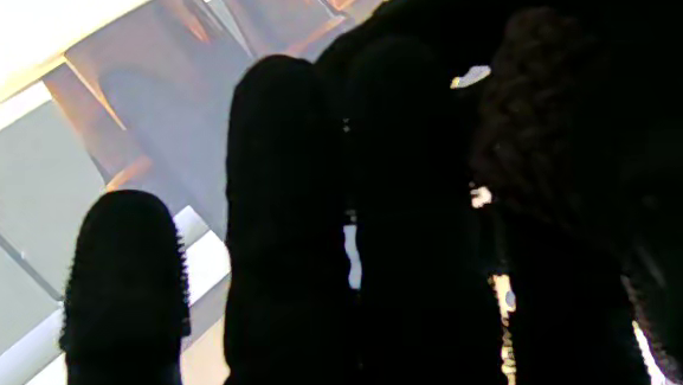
Prompt: does the point at x=147, y=255 sit closer to the lens than the point at x=79, y=138 does
Response: Yes

Prompt: From this vantage point, how far off is the point at x=131, y=326 (millimeters)? Roughly is fine. Say it as you would aloud.
Response: One hundred fifteen millimetres

Prompt: Find the distance between the point at x=204, y=64 and the camera. I need it in millimeters. Roughly is fine. Say it as you would aloud.
Response: Three hundred ninety-seven millimetres

